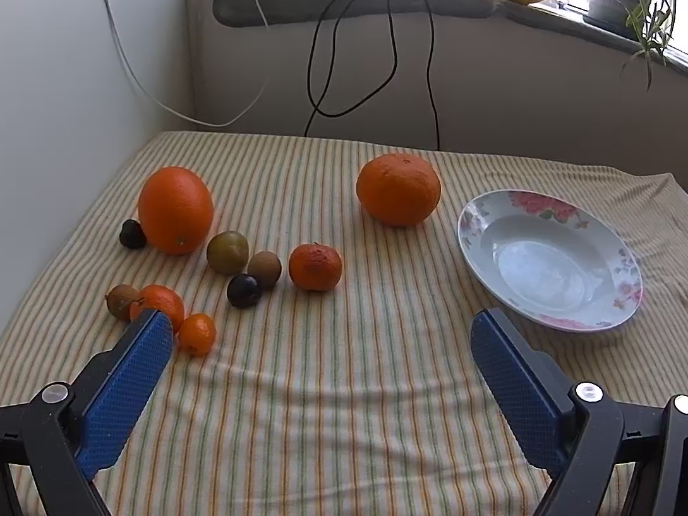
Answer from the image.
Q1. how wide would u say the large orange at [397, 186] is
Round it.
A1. From the image, the width of the large orange at [397, 186] is estimated at 0.07 m.

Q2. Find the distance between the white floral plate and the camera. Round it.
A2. The white floral plate lies at roughly 0.30 m from the camera.

